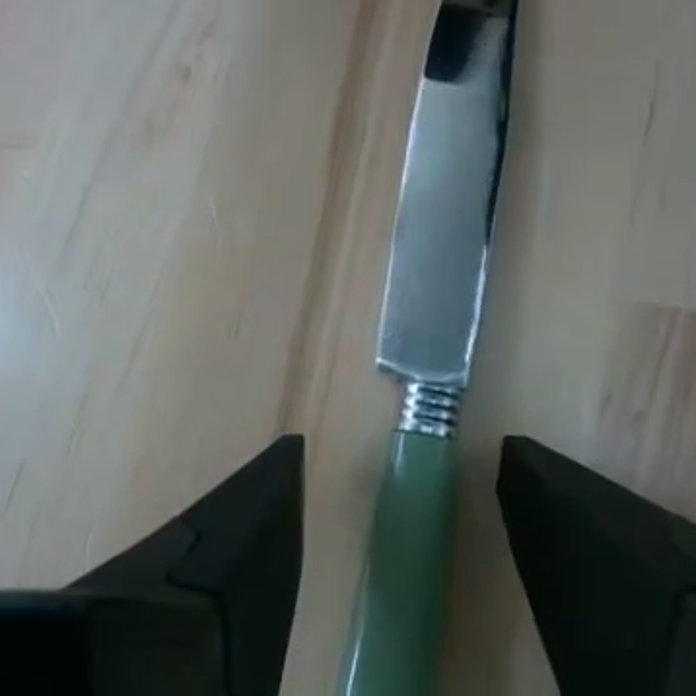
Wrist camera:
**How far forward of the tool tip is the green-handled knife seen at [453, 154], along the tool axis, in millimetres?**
19 mm

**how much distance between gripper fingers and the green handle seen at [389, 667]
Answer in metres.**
0.03 m

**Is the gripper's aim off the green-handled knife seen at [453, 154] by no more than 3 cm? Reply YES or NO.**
NO

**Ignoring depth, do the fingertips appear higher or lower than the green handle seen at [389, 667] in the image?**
higher

